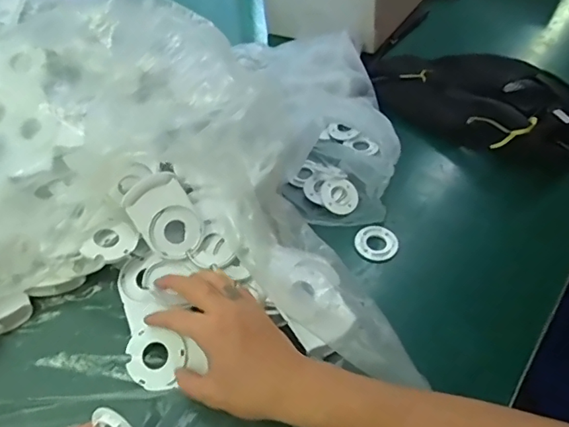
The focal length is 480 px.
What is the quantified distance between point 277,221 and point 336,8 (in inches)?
16.70

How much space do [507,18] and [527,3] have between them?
40 mm

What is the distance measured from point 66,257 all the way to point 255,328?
21.1 cm

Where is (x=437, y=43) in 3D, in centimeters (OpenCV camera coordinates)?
(29.8, -33.1, 94.5)

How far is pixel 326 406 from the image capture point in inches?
13.47

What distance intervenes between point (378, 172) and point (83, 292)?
0.33 meters

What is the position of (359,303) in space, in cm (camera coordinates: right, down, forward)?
(7.0, 8.4, 45.6)

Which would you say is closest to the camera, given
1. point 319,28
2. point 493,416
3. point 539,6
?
point 493,416

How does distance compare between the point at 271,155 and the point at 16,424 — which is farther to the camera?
the point at 271,155

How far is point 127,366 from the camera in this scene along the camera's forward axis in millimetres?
427

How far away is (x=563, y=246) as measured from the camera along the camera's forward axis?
0.53 metres

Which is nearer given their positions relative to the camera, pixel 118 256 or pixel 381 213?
pixel 118 256

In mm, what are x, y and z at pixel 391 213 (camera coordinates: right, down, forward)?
(127, 0, 576)

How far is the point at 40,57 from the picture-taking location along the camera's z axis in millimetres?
551

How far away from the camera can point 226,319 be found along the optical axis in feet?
1.23

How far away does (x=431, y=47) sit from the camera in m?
0.95

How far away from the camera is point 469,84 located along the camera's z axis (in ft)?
2.13

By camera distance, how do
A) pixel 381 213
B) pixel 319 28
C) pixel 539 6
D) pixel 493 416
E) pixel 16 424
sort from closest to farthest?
pixel 493 416
pixel 16 424
pixel 381 213
pixel 319 28
pixel 539 6

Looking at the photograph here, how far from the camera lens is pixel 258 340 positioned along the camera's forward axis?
36.6cm

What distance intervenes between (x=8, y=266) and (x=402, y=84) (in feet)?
1.73

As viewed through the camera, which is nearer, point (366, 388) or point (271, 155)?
point (366, 388)

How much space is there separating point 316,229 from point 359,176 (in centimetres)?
8.0

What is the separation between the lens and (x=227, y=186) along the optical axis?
0.47 m
